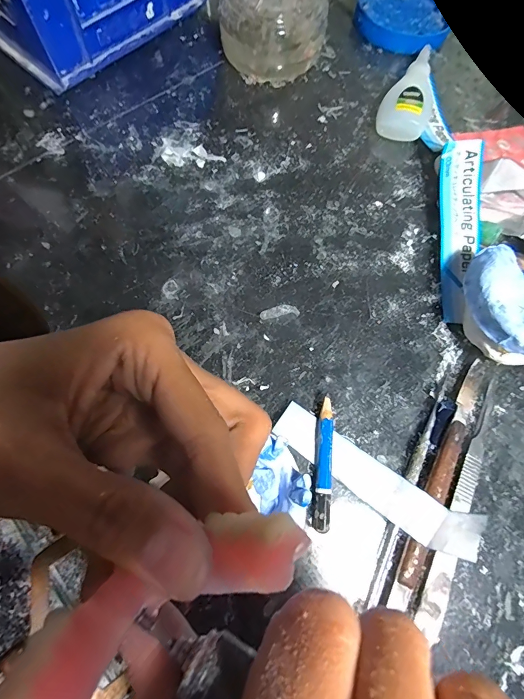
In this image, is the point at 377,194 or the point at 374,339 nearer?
the point at 374,339

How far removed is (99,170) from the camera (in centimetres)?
24.7

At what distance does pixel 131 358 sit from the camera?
112mm

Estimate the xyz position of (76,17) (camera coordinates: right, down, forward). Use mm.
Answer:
(-123, -219, 245)

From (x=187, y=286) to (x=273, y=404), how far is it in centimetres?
8.8

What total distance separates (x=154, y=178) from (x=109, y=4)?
0.125 meters

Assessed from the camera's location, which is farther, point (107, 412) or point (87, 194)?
point (87, 194)

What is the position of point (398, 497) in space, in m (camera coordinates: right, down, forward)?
(0.067, 0.073, 0.183)

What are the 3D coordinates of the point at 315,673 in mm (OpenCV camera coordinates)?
(10, 63, 73)

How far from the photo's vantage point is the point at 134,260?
229 millimetres

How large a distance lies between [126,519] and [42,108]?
0.300m

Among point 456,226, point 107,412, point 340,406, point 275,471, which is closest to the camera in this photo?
point 107,412

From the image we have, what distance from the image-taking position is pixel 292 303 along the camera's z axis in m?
0.224

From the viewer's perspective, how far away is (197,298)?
8.72 inches

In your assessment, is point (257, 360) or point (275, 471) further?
point (257, 360)

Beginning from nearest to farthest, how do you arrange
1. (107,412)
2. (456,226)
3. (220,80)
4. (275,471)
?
1. (107,412)
2. (275,471)
3. (456,226)
4. (220,80)

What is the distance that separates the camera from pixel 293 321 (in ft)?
0.728

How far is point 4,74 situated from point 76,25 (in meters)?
0.067

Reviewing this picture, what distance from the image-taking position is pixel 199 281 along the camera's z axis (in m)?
0.226

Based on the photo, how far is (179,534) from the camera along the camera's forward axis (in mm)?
89

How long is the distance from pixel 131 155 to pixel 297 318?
0.162m

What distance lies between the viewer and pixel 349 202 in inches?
9.84

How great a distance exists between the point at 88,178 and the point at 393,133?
212mm
